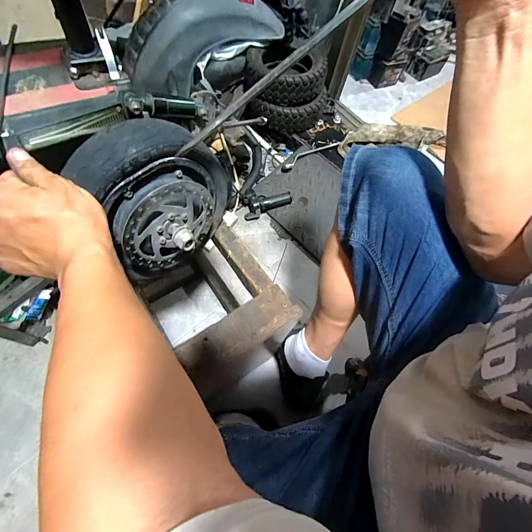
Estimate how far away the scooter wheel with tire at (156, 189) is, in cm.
38.9
